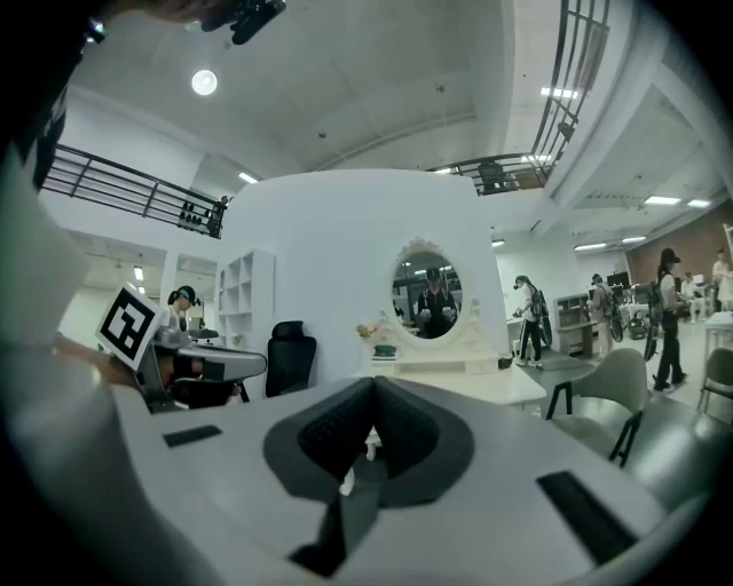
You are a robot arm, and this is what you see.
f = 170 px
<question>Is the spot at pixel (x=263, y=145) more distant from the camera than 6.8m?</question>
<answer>No.</answer>
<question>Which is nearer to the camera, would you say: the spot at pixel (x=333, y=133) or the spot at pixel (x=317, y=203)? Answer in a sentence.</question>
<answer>The nearer one is the spot at pixel (x=317, y=203).</answer>
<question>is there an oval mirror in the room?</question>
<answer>yes, there's an oval mirror with an ornate white frame.</answer>
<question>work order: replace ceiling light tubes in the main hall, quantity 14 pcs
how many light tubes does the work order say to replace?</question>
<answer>14 pcs</answer>
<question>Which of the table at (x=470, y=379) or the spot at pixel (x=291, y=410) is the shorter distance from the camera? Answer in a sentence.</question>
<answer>The closer one is the spot at pixel (x=291, y=410).</answer>
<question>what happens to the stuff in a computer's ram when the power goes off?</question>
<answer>it's normally lost, since ram only keeps data while it has power.</answer>
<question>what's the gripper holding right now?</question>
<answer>it doesn't look like it's holding anything.</answer>
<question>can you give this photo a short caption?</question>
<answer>a gripper's view of a big white indoor space with a vanity, some chairs and people working in the background.</answer>
